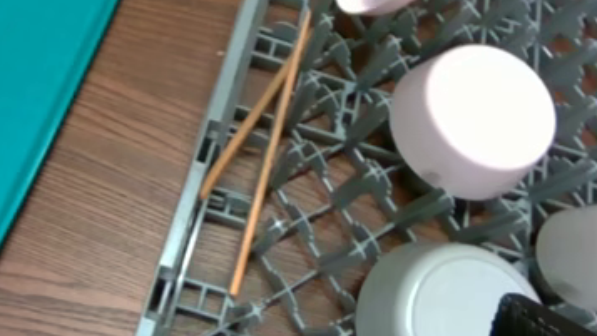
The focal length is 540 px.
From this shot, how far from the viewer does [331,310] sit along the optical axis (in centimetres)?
41.5

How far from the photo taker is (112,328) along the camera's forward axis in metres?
0.383

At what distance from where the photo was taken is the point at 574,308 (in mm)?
415

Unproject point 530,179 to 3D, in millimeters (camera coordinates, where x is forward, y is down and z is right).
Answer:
(471, 8, 188)

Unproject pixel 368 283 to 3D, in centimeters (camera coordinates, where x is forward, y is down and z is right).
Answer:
(37.5, 7.5, 4.5)

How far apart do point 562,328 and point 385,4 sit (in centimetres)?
32.9

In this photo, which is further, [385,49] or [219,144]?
[385,49]

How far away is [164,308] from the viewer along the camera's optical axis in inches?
13.02

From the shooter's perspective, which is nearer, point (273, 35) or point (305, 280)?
point (305, 280)

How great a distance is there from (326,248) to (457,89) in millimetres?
151

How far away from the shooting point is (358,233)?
0.420 metres

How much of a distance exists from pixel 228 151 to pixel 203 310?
118 millimetres

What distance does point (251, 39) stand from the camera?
404 millimetres

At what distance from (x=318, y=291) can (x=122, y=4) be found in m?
0.297

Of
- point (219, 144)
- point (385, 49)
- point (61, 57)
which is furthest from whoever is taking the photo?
point (61, 57)

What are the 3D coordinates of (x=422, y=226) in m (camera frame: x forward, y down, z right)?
(0.449, 0.045, 0.096)

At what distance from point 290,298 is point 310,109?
15.0 centimetres

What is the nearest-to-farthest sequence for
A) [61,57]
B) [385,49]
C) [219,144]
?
[219,144]
[385,49]
[61,57]

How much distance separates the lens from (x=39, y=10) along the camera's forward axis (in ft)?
1.444

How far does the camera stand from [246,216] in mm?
423

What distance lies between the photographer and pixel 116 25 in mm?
455

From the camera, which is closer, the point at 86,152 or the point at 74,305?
the point at 74,305
